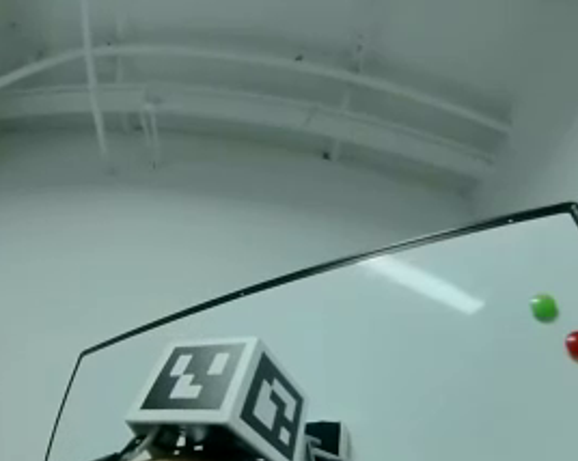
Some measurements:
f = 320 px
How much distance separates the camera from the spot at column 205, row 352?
0.19 m
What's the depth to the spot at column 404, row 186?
2.38 m
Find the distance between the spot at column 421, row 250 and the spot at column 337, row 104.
1.96 m
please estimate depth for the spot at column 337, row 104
2.20 m
